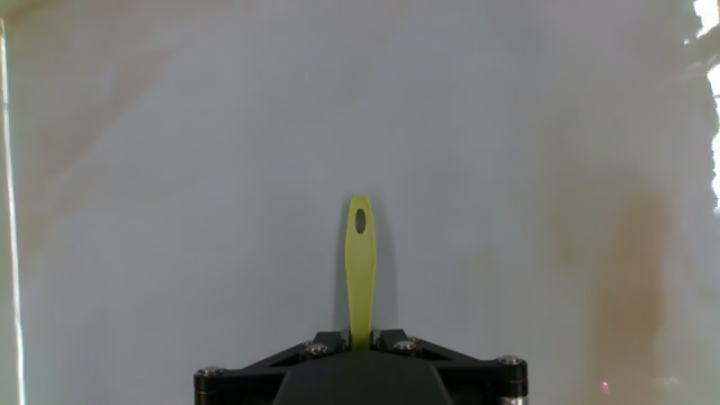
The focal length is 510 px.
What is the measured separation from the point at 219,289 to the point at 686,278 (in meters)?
0.261

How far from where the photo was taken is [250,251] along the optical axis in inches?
11.05

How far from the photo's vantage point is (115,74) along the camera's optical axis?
0.938 feet

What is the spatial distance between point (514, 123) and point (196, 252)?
0.193m

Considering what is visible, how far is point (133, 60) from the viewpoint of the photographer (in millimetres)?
287

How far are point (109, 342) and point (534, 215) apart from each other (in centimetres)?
24.3

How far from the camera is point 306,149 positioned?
0.286 metres

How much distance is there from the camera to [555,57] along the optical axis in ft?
0.970

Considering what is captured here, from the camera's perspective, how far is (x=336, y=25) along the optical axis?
0.961 feet

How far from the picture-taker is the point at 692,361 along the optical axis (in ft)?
0.929

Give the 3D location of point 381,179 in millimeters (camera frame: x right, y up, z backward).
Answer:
(10, 17, -286)

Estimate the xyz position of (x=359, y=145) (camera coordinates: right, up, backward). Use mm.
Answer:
(-3, 36, -287)

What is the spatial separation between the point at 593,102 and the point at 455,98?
80 millimetres

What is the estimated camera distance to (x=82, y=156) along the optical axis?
28.2 cm

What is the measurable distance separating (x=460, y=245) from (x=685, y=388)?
14.7cm

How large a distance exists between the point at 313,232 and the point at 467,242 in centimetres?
8.6

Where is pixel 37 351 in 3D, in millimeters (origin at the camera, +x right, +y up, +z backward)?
(-175, -76, -273)

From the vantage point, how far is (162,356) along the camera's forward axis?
27.5 centimetres
